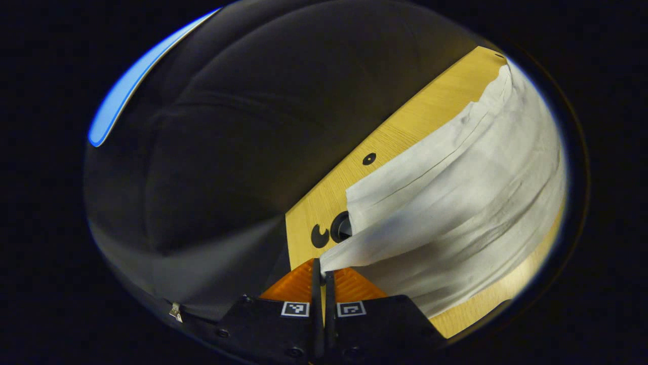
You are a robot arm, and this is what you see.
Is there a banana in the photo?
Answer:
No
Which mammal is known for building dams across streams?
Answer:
The beaver is known for building dams across streams.
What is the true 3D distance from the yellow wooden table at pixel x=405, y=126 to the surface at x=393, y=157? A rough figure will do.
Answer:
75 mm.
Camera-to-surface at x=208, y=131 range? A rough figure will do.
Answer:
142 mm.
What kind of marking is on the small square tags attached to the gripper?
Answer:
Black-and-white blocky marker patterns
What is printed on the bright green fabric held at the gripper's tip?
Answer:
The fabric is white, not green
